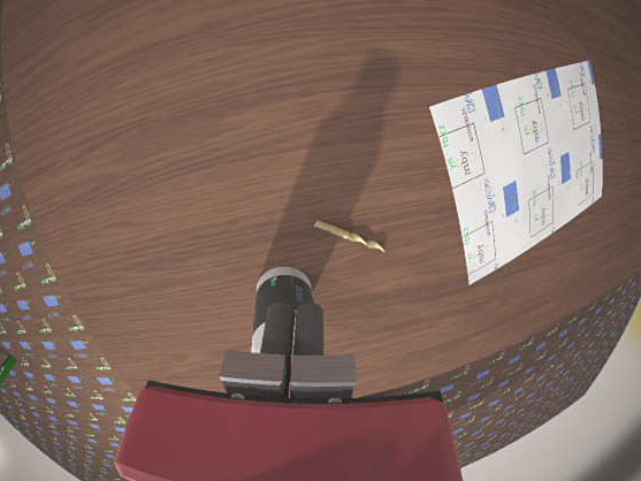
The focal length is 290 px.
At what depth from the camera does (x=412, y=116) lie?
0.23 meters

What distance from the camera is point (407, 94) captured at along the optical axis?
21.9cm

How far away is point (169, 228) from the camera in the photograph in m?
0.24

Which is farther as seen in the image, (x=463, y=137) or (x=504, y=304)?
(x=504, y=304)

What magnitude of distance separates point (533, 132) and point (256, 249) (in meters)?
0.32

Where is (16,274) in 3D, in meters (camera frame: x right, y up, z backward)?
(-1.728, -0.196, -0.978)

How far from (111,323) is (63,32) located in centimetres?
32.1

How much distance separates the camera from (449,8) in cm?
18.6

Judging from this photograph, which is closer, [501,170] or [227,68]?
[227,68]

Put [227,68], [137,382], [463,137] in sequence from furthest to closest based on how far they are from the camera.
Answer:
[137,382] → [463,137] → [227,68]

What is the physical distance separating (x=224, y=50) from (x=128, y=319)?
29.3cm

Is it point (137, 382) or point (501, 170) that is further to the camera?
point (137, 382)

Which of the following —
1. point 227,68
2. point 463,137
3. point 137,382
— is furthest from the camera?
point 137,382

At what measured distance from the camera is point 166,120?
199 mm

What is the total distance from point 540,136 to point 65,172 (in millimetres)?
503

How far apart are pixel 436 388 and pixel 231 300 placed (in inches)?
79.07

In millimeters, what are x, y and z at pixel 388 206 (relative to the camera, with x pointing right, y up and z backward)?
(62, 31, -259)

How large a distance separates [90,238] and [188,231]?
114mm

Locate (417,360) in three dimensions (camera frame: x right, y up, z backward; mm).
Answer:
(133, -164, -357)

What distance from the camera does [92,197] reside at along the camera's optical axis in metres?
0.21

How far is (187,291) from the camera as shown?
10.44 inches

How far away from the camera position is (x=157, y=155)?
20.9 cm

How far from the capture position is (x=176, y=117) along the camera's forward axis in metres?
0.20
